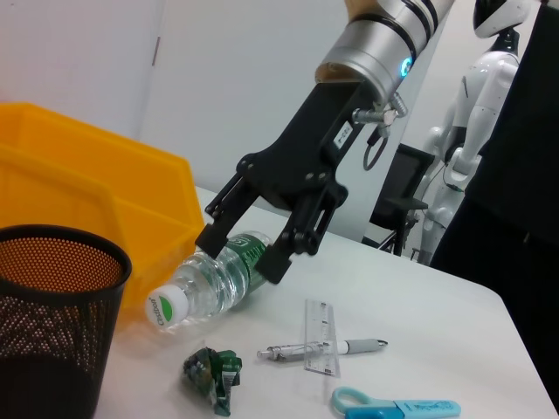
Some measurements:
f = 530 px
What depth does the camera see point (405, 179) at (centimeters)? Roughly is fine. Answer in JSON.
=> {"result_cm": 182}
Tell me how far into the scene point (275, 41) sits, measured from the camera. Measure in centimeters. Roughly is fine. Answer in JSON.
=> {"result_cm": 79}
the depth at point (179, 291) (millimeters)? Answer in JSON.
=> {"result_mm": 423}
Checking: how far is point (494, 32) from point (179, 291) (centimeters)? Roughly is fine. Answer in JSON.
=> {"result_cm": 185}
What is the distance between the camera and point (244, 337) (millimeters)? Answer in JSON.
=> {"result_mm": 470}
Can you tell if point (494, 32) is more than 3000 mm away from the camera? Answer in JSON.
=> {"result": false}
